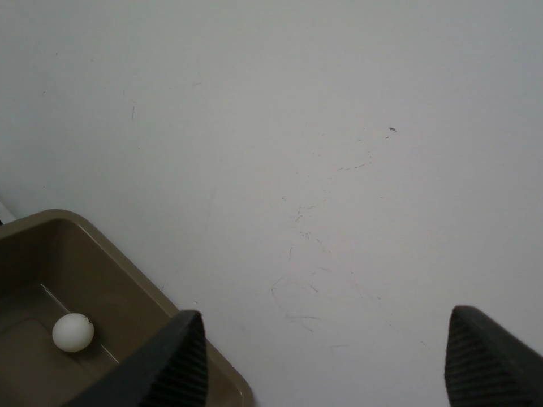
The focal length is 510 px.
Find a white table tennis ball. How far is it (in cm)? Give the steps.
Position in the image: (72, 332)
Opposite edges: (59, 319), (86, 346)
Size in pixels = sqrt((86 - 59)^2 + (346 - 319)^2) = 38 px
True size: about 3.9 cm
Depth = focal length * true size / size in pixels = 510 * 3.9 / 38 = 52.3 cm
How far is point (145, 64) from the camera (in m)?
0.49
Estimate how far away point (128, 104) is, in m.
0.51
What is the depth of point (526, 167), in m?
0.38
